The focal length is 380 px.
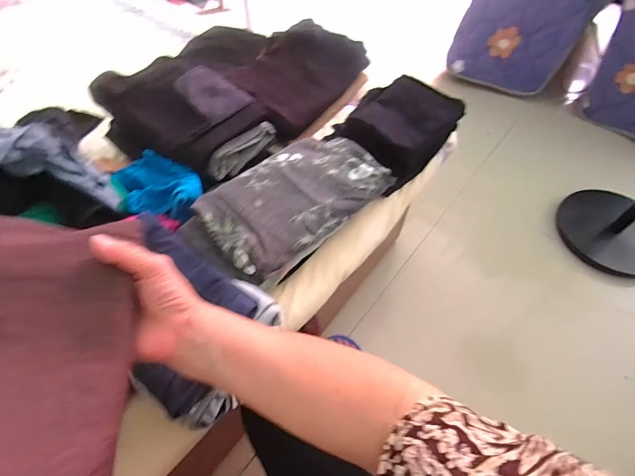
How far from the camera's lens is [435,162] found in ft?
2.729

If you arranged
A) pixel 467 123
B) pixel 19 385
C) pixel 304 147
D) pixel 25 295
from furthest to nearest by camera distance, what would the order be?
pixel 467 123 > pixel 304 147 > pixel 25 295 > pixel 19 385

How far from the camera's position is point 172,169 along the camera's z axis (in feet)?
2.288

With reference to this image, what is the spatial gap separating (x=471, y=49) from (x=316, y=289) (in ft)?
5.224

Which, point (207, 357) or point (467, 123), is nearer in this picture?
point (207, 357)

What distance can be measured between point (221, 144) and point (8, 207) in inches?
13.86

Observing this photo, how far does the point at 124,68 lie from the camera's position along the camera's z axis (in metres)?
1.077

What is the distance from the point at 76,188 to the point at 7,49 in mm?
939

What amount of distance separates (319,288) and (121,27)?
1099 mm

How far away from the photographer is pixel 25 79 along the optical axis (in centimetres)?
103.8

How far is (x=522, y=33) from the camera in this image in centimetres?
157.6

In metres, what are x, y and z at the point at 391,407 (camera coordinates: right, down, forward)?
(0.062, 0.145, 0.325)

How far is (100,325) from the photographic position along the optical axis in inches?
12.48

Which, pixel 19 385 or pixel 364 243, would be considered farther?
pixel 364 243

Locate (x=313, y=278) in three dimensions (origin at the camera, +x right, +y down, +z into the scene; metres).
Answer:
(-0.007, 0.067, 0.628)

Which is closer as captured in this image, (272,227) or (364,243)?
(272,227)

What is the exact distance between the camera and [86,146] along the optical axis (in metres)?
0.830

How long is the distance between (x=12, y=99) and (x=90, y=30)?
337mm

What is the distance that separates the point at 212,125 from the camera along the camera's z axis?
2.278 feet

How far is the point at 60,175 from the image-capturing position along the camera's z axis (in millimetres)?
555

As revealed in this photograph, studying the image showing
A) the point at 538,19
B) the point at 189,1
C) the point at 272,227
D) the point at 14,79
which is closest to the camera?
the point at 272,227

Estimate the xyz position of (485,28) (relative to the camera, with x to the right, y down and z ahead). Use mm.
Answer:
(709, -886, 1633)

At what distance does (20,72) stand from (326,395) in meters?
1.268
